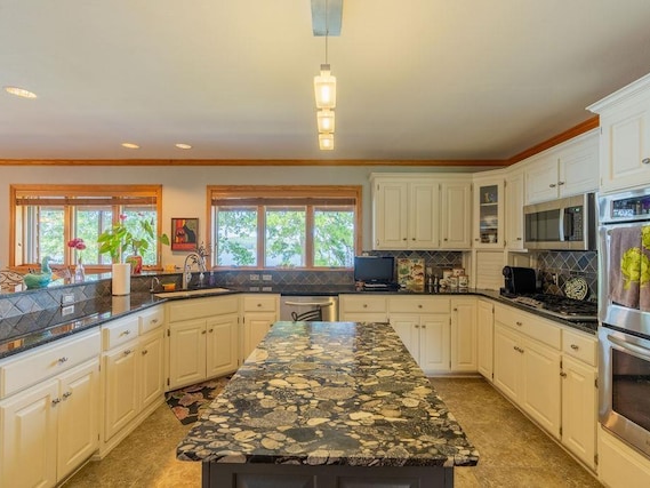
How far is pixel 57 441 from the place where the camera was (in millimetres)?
1864

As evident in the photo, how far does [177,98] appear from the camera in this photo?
2.54m

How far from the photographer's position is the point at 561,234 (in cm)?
276

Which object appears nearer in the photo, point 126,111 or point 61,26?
point 61,26

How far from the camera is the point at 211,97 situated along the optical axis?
8.24 feet

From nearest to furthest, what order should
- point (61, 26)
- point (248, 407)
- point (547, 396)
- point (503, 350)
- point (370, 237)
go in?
point (248, 407)
point (61, 26)
point (547, 396)
point (503, 350)
point (370, 237)

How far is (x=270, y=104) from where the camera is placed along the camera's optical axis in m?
2.62

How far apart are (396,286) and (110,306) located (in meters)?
2.79

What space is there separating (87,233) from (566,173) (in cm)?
528

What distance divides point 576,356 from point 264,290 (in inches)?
108

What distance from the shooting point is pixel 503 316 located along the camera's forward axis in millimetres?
3092

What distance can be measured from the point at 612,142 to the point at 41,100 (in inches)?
149

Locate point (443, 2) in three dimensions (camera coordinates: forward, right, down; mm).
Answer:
(1518, 527, -1068)

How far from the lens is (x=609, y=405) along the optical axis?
184 cm

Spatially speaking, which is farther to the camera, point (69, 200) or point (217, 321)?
point (69, 200)

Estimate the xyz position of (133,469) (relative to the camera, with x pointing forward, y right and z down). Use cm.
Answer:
(216, -120, 141)

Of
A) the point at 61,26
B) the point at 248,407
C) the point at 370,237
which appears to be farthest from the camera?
the point at 370,237

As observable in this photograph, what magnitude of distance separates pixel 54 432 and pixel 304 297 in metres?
2.22

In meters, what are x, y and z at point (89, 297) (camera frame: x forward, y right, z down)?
(2.85, -1.94, 0.44)

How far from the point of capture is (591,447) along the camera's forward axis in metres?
2.03

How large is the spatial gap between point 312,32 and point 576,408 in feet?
8.88

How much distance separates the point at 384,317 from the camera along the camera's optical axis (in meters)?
3.62
